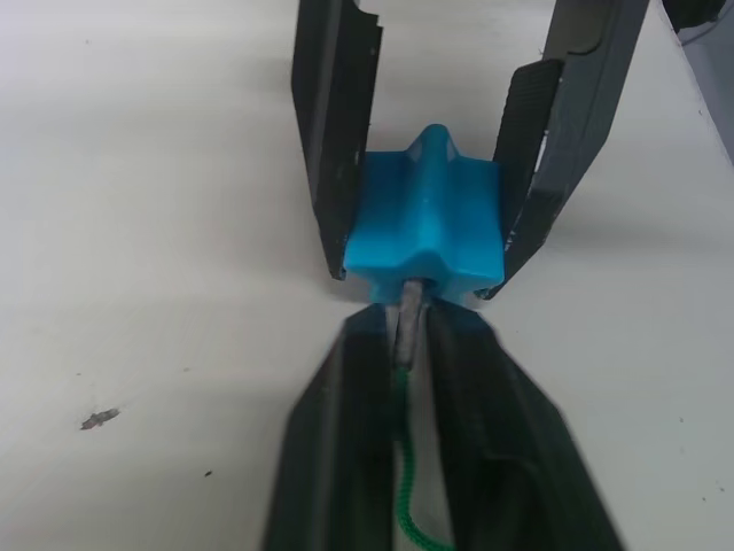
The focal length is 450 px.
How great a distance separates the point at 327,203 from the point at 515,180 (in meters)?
0.037

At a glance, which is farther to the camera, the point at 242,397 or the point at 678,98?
the point at 678,98

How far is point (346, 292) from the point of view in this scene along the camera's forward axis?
104 mm

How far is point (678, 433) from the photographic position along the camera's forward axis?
3.69 inches

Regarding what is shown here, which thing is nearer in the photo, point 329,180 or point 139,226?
point 329,180

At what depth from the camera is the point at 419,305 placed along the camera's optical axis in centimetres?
9.2

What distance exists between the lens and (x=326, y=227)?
0.291 feet

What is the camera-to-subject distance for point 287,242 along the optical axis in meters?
0.110

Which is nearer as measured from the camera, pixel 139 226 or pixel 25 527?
pixel 25 527

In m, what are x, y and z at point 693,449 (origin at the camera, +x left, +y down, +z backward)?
(-0.068, 0.036, -0.092)

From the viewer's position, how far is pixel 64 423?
8.8 centimetres

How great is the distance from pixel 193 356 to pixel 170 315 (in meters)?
0.012

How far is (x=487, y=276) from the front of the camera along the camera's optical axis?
0.085 meters

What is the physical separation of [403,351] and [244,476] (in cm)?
3.8

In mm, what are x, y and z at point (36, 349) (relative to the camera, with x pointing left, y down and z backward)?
(71, 16, -95)

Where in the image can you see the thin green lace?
(404, 505)

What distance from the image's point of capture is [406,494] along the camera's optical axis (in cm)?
8.1

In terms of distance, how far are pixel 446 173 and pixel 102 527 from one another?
0.091 m
